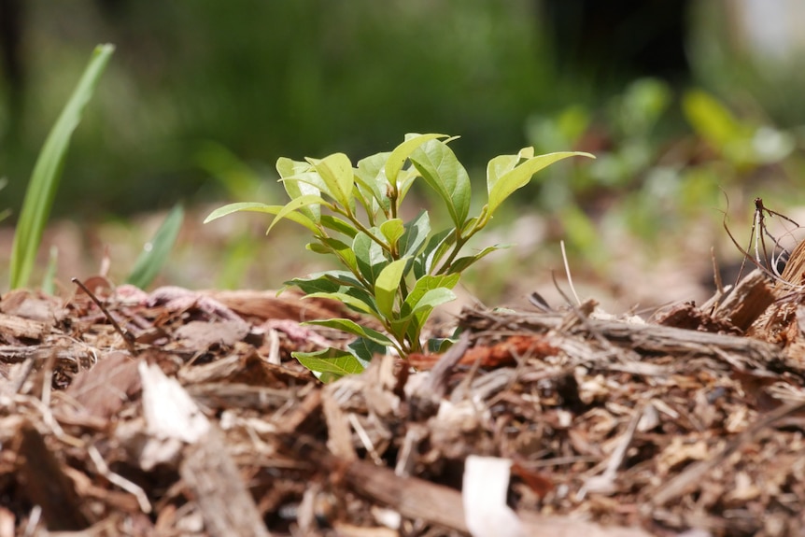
Q1. Range to the dry stick near (108, 317) in inches? Roughly is fine.
A1. 21 inches.

Q2. distance from camera to the sunlit leaf near (261, 210) in inches? Roughly is fine.
A2. It's roughly 20 inches from the lens.

Q3. Could you work out the distance between the sunlit leaf near (261, 210) and the small green plant near (384, 240) in inches? Roughly is fine.
A3. Roughly 2 inches.

Q4. Point (794, 408) — depth in inches? Roughly is fine.
A4. About 18 inches from the camera.

Q5. Compute the depth of point (649, 401) in camera coordinates. In inches, please. Roughly is fine.
A5. Estimated at 19 inches.

Q6. From the dry stick near (108, 317), how far is point (649, 401) in inches? Roughly is fine.
A6. roughly 8 inches

